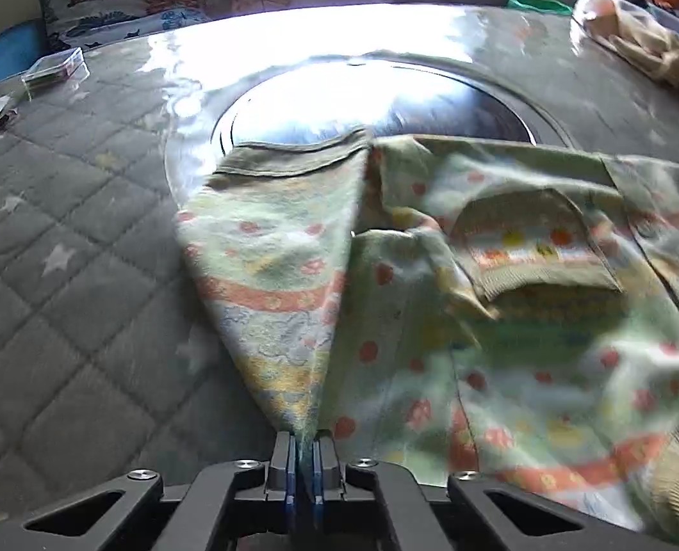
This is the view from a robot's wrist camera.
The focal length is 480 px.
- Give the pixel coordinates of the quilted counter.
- (0, 287)
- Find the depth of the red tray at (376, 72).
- There isn't a red tray in this view.
